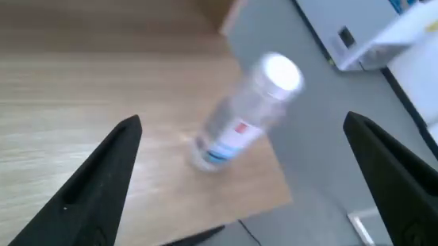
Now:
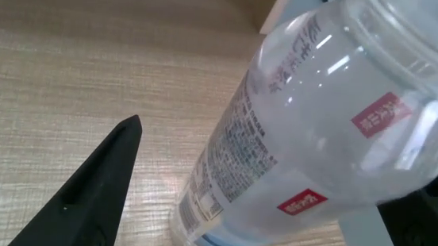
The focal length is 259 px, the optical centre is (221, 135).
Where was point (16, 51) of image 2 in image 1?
[68, 64]
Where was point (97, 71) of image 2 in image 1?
[116, 71]
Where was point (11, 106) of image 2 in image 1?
[79, 97]
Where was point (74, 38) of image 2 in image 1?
[96, 51]
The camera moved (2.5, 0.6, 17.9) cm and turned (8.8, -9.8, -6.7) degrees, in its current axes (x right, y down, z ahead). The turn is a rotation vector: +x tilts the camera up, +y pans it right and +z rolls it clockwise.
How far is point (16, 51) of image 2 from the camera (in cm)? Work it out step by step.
In image 1: (68, 64)
Lens distortion: small
With the camera's turn undone = (68, 64) rotated by (-8.8, 9.8, 6.7) degrees = (132, 96)
Parallax in x = 132 − 16 = 116 px
Pixels from centre = 132 − 221 = -89 px
Depth = (focal length × move right − pixels from centre × move ahead) / parallax = (259 × 2.5 − (-89) × 17.9) / 116 = (647.5 − (-1593.1)) / 116 = 2240.6 / 116 = 19.3 cm
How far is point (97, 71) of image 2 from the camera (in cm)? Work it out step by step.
In image 1: (116, 71)
Lens distortion: small
With the camera's turn undone = (116, 71) rotated by (-8.8, 9.8, 6.7) degrees = (172, 106)
Parallax in x = 172 − 97 = 75 px
Pixels from centre = 172 − 221 = -49 px
Depth = (focal length × move right − pixels from centre × move ahead) / parallax = (259 × 2.5 − (-49) × 17.9) / 75 = (647.5 − (-877.1)) / 75 = 1524.6 / 75 = 20.3 cm
